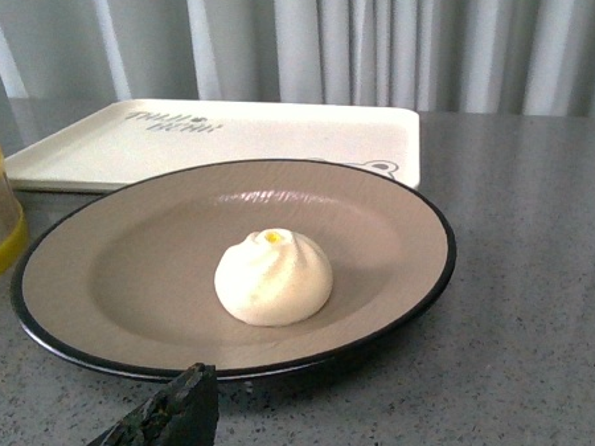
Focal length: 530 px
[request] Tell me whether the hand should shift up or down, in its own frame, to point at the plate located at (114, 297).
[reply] Down
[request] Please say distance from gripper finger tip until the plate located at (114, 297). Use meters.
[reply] 0.223 meters
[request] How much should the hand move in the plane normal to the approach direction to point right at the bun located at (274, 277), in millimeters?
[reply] Left: 56 millimeters, down: 60 millimeters
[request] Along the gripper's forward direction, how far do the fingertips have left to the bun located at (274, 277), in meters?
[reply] 0.133 meters
